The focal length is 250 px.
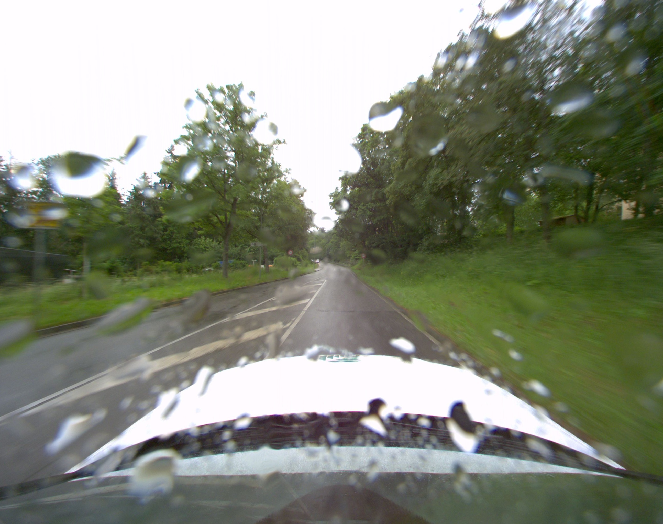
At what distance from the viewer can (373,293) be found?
12033 millimetres

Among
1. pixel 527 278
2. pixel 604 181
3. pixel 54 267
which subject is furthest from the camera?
pixel 54 267

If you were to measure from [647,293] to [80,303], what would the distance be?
13837 millimetres

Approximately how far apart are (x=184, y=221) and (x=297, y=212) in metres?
13.9

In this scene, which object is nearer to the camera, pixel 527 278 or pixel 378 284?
pixel 527 278

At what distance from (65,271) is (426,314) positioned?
16.5m

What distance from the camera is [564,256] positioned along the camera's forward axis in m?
6.93

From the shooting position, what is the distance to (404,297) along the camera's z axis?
941cm

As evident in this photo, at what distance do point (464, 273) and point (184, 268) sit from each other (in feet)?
71.2

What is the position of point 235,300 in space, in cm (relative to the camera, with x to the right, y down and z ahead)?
(-427, 167, 1056)

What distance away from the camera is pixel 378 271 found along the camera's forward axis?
34646mm

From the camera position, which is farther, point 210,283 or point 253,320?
point 210,283

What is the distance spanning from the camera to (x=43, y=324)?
562cm

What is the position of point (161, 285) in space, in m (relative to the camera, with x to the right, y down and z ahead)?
(-9.91, 1.42, 14.09)

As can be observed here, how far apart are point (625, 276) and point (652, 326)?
1.74 meters

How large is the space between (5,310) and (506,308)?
40.1ft

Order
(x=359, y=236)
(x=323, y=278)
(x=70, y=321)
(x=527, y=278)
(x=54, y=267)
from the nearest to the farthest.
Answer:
(x=70, y=321) < (x=527, y=278) < (x=54, y=267) < (x=323, y=278) < (x=359, y=236)

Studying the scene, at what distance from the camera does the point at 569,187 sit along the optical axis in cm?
2237

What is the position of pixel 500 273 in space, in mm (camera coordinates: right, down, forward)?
(5818, 467, 8797)

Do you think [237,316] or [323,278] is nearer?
[237,316]

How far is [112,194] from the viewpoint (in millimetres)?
9304

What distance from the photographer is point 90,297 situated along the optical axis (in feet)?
28.4

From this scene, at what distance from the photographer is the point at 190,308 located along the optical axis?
8.58 metres
